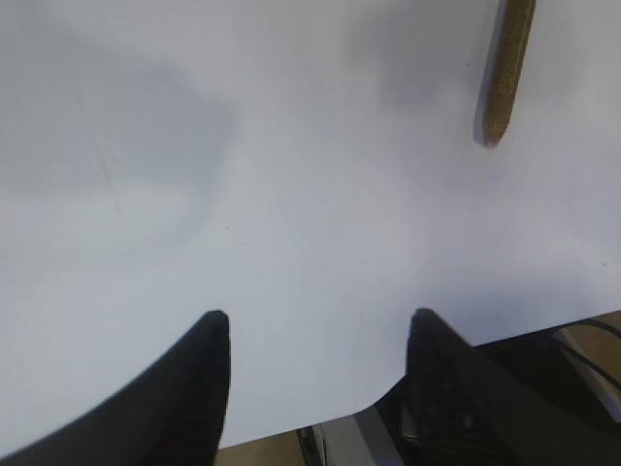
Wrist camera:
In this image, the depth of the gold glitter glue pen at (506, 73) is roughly 27 centimetres.
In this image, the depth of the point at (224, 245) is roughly 27 centimetres.
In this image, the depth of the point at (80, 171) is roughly 25 centimetres.
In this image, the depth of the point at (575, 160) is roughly 29 centimetres.
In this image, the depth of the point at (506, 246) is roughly 30 centimetres.
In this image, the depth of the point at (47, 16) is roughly 24 centimetres.
